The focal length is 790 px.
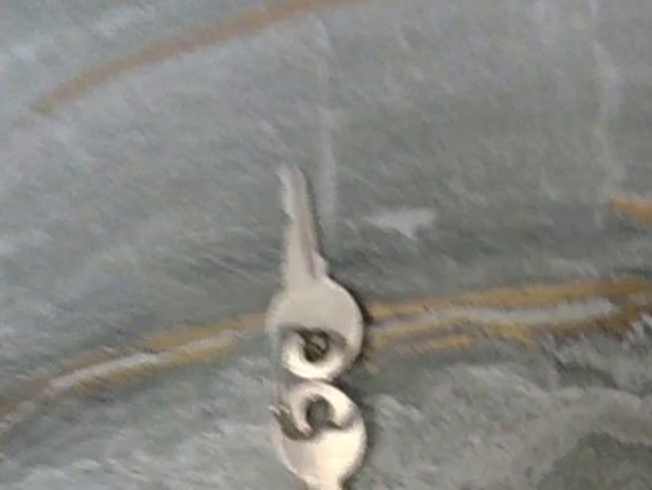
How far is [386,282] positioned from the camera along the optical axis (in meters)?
0.109

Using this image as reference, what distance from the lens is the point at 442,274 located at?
106 mm

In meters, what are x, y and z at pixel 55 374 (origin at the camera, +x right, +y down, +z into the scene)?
(-0.042, 0.021, 0.128)

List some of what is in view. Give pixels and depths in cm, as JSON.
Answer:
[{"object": "keys", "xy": [317, 382], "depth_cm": 10.9}]

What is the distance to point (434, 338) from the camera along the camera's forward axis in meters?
0.105

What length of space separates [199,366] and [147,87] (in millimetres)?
44

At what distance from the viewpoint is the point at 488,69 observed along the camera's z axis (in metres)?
0.107

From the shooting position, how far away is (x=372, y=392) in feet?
0.353

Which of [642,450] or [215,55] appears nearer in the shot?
[642,450]

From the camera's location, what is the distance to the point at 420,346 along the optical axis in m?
0.106

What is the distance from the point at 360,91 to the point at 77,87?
0.157 ft

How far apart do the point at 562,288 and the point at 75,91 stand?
8.3 centimetres

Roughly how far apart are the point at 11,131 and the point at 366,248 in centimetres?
6.5

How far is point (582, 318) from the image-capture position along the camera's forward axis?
0.321 feet

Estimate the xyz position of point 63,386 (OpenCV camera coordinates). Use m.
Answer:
(-0.041, 0.023, 0.127)

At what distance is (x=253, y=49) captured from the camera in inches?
4.78

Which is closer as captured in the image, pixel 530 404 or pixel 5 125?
pixel 530 404
